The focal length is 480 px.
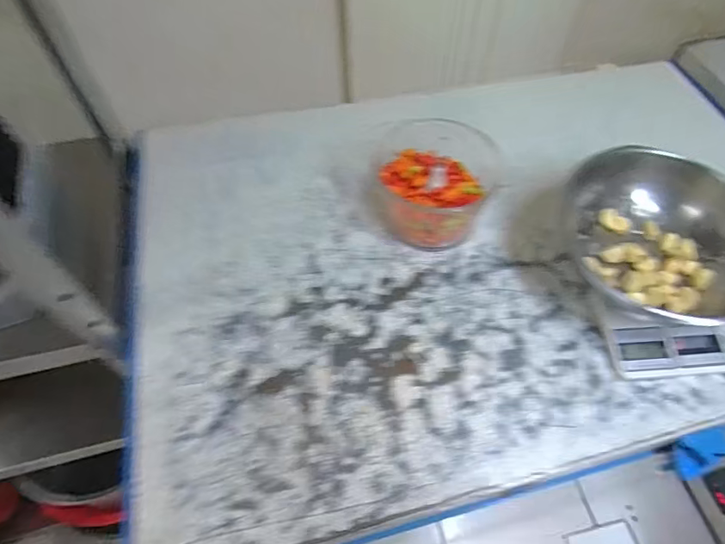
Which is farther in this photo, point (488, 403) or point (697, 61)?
point (697, 61)

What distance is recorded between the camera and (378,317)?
24.88 inches

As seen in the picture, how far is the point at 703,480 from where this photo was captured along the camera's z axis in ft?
3.668

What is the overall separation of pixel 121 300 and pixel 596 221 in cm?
65.8

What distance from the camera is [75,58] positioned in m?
0.694

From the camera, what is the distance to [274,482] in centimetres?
52.8

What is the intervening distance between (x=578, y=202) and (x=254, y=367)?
1.547ft

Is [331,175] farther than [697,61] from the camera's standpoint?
No

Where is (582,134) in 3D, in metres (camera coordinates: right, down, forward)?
(0.386, -0.240, 0.812)

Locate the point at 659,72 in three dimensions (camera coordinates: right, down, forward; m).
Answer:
(0.608, -0.408, 0.938)

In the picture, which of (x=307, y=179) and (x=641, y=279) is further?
(x=307, y=179)

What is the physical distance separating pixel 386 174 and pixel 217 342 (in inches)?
12.34

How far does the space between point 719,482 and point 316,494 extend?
110.7 centimetres

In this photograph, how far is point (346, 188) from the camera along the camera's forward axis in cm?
75.6

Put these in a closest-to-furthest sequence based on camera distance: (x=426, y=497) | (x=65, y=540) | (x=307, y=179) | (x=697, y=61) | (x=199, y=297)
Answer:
(x=426, y=497)
(x=199, y=297)
(x=307, y=179)
(x=697, y=61)
(x=65, y=540)

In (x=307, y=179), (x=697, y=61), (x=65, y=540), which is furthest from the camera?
(x=65, y=540)

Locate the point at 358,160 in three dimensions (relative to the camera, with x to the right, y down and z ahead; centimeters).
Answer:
(-0.6, -18.1, 78.3)

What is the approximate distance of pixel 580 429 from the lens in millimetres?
544

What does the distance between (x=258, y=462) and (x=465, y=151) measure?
0.498 metres

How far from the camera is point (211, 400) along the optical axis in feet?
1.893

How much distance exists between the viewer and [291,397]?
57.6 cm

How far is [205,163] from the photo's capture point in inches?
30.49

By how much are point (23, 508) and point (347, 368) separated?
1051mm
